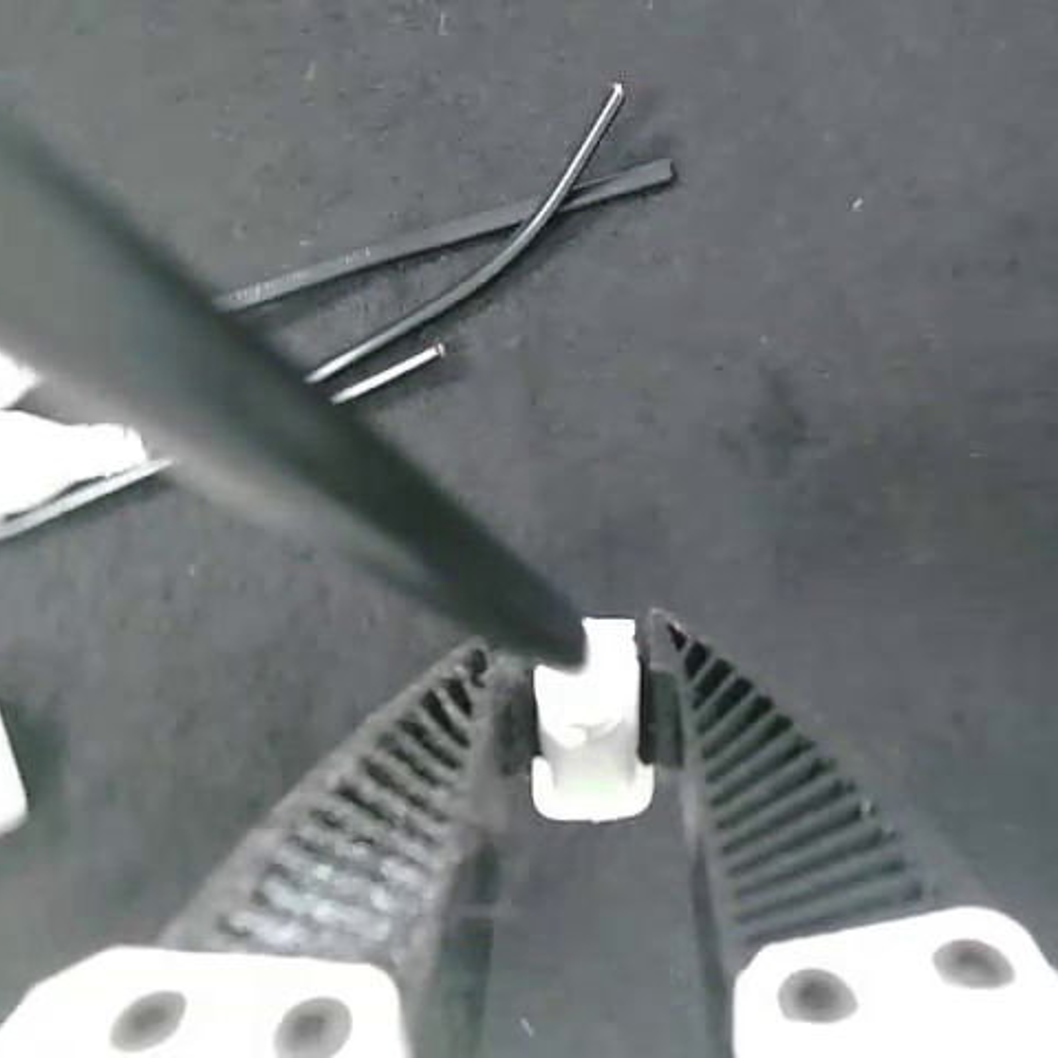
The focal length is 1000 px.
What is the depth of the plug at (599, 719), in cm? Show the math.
Real span ≈ 1.2 cm
Opposite edges: (538, 719), (638, 719)
Span in the image = 638 − 538 = 100 px
Distance from the camera = focal length × real span ÷ span in the image = 1000 × 1.2 ÷ 100 = 12.0 cm
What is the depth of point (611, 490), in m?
0.20
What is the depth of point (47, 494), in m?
0.22
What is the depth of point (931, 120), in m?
0.21
